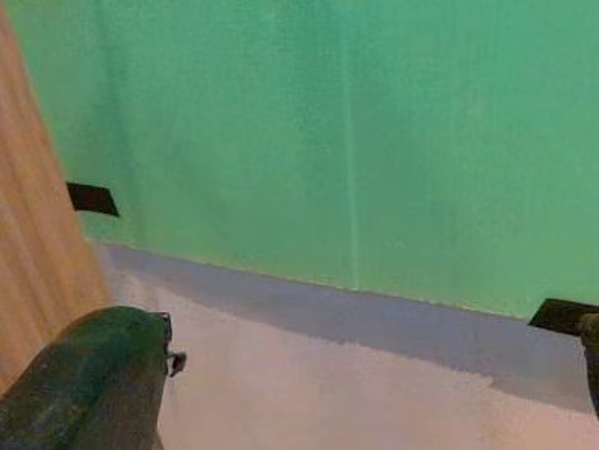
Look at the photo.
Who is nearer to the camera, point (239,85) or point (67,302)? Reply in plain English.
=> Point (239,85) is the nearer one.
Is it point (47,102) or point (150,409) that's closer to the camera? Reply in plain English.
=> Point (150,409) is closer.
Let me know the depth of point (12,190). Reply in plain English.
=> Estimated at 63.4 centimetres.
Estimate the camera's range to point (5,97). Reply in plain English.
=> Point (5,97) sits about 56.7 centimetres away.
